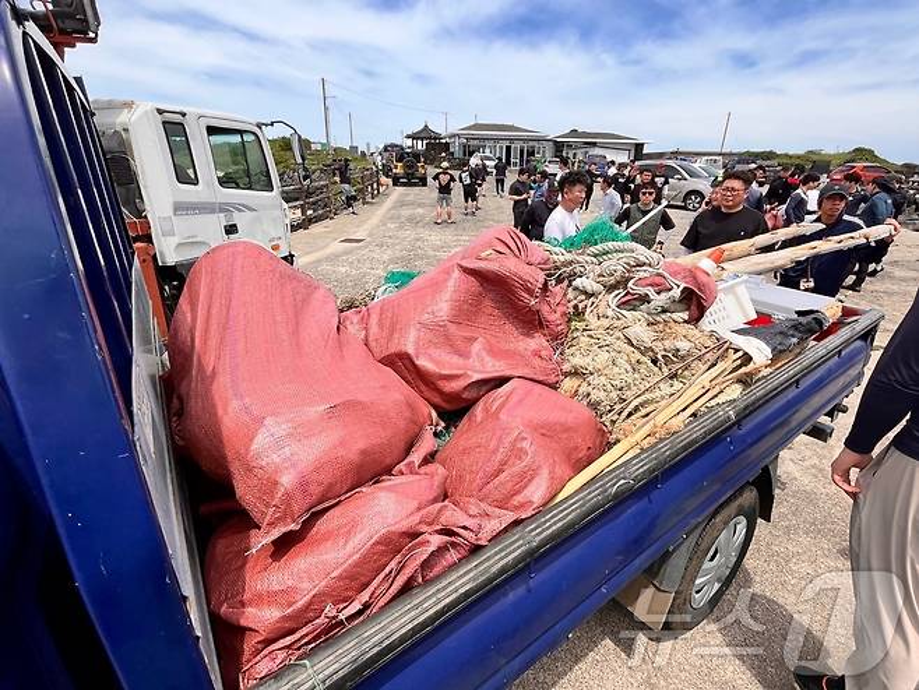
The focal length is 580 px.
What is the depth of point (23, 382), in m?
0.960
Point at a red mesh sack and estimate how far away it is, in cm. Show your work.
Position in the image: (281, 390)
Endpoints: (197, 264), (348, 490)
Size in the image = sqrt((348 - 197)^2 + (490 - 264)^2) = 272 px
Physical size ≈ 73.9 cm
Distance from the camera = focal length * physical size / size in the image = 580 * 73.9 / 272 = 157.6 cm
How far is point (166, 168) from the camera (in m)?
4.456
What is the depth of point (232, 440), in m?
1.424
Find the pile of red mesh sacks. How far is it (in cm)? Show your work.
Position in the image: (471, 323)
Endpoints: (373, 354), (563, 292)
Size in the image = sqrt((563 - 373)^2 + (354 - 292)^2) = 200 px
Physical size ≈ 70.0 cm
Distance from the camera = focal length * physical size / size in the image = 580 * 70.0 / 200 = 203.0 cm
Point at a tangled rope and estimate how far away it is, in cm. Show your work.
Position in the image: (611, 277)
Endpoints: (550, 267), (680, 289)
Size in the image = sqrt((680 - 550)^2 + (289 - 267)^2) = 132 px
Physical size ≈ 55.8 cm
Distance from the camera = focal length * physical size / size in the image = 580 * 55.8 / 132 = 245.2 cm
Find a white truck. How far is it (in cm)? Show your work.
Position in the image: (192, 182)
Endpoints: (92, 108), (292, 254)
Size in the image = sqrt((292 - 92)^2 + (254 - 108)^2) = 248 px
Physical size ≈ 202.2 cm
Distance from the camera = focal length * physical size / size in the image = 580 * 202.2 / 248 = 472.9 cm
